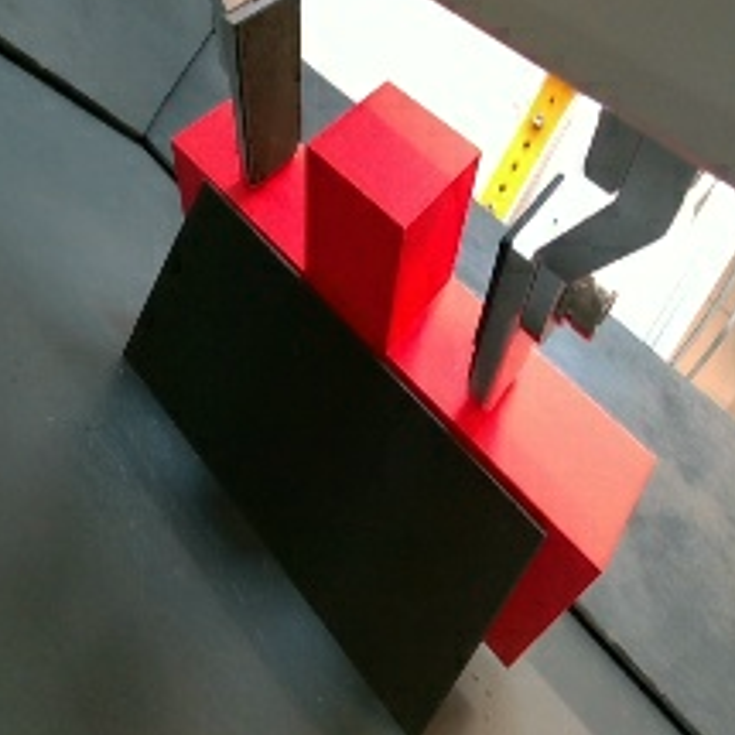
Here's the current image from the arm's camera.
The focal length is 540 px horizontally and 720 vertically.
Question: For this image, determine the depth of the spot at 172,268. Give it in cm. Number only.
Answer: 16

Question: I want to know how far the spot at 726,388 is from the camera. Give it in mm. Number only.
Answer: 4572

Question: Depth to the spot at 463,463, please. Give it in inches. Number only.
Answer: 5

